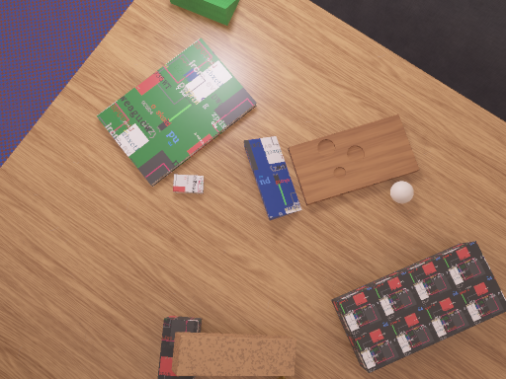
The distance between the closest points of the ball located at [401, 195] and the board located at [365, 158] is 0.9 cm.
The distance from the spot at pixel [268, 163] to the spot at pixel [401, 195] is 23.9 cm.
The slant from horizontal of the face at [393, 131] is 0 degrees.
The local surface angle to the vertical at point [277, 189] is 57 degrees.
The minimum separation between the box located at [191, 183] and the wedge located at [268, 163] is 8.7 cm.
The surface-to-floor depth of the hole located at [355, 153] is 0.5 cm.
